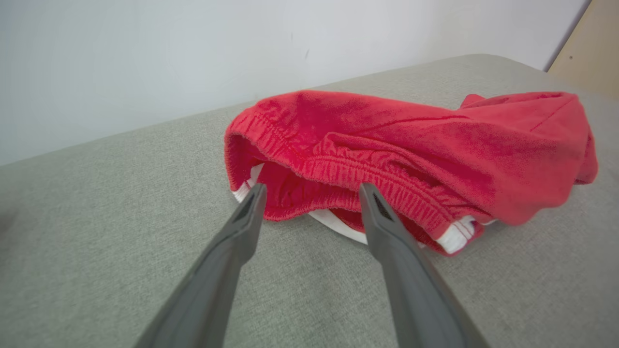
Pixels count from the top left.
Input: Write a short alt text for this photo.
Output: A robot gripper reaches toward a crumpled piece of red fabric with a gathered edge on a grey surface.
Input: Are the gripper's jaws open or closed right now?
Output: They are open.
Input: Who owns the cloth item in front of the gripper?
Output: The photo can't show that.
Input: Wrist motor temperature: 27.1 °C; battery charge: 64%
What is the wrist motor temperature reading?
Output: 27.1 °C
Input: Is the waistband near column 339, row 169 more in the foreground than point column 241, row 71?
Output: yes
